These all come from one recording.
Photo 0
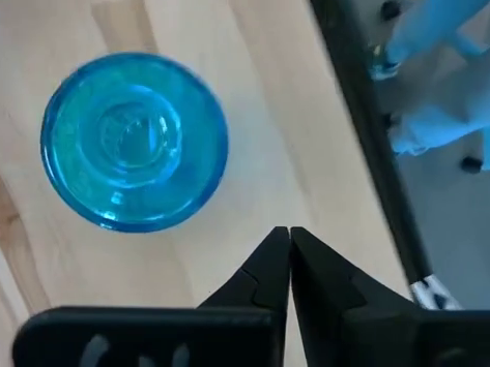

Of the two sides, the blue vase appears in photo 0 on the left.
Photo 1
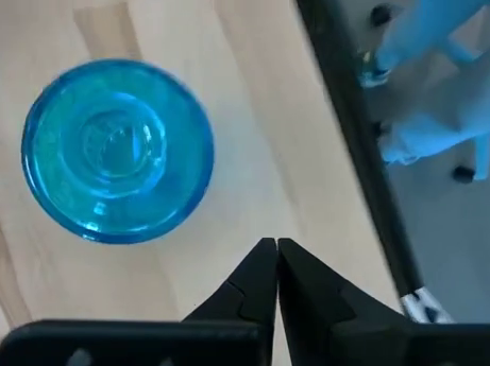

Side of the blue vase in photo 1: left.
